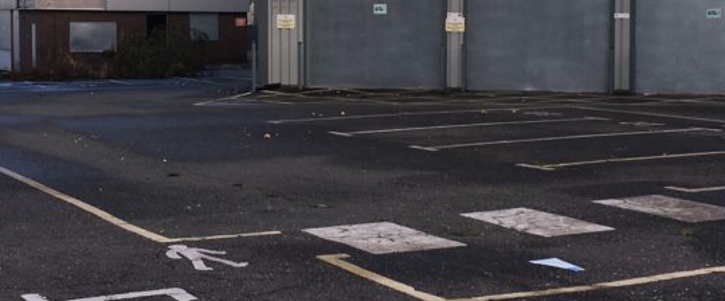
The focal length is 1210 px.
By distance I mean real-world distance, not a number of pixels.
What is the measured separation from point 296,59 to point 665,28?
10.2m

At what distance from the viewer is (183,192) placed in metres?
13.3

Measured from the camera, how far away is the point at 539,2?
3268 cm

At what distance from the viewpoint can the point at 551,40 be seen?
32.7 metres

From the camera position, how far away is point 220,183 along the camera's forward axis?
14105 millimetres

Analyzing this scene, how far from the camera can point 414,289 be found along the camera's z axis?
8.32 metres

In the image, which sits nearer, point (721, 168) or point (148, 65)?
point (721, 168)

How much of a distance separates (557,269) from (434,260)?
3.21 ft

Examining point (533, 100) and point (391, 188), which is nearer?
point (391, 188)

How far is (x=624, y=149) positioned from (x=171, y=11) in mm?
36363

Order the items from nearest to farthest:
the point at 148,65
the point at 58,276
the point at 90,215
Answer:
the point at 58,276 → the point at 90,215 → the point at 148,65

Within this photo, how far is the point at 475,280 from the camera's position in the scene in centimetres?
866

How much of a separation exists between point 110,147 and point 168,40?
28475 mm

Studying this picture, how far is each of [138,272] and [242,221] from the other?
7.95 feet

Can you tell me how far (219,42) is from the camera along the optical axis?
177 ft

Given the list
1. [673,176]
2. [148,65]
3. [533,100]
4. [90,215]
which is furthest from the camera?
[148,65]

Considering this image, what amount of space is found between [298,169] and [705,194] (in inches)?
201

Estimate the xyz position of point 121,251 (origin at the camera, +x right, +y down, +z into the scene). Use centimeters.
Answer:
(-193, 81, 977)

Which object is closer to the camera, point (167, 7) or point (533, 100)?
point (533, 100)

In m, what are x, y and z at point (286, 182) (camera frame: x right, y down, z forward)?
(-0.88, 0.36, 14.14)

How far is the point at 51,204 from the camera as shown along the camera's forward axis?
12.4 metres

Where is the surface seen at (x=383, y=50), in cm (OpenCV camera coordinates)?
(59, -281, 3384)

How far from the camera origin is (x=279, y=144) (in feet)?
61.3
